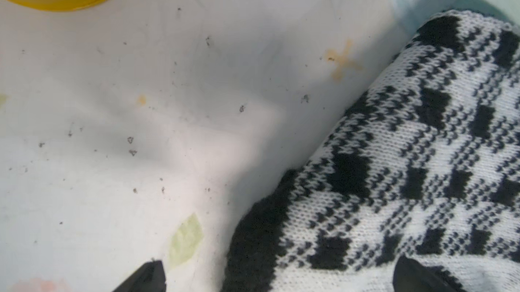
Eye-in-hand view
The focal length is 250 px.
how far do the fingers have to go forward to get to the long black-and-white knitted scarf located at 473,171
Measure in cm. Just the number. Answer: 5.5
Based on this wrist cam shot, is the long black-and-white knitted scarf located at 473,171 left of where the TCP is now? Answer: No
